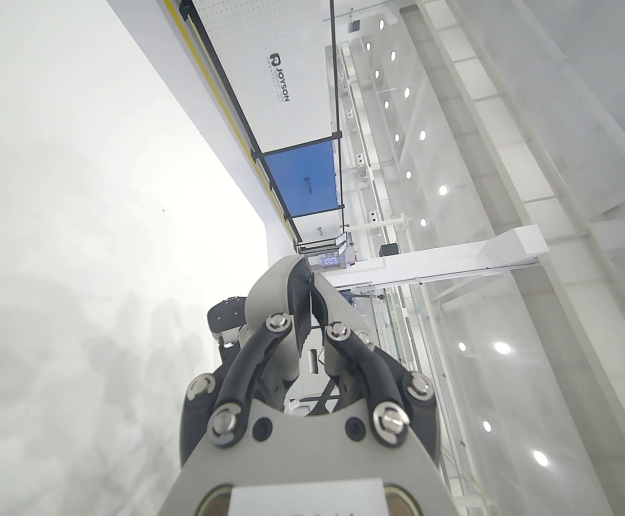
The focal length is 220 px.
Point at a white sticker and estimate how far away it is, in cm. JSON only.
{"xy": [345, 497], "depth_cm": 4.7}
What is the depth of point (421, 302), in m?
5.143
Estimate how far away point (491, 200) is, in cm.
350.7
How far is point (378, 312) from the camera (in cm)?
542.2
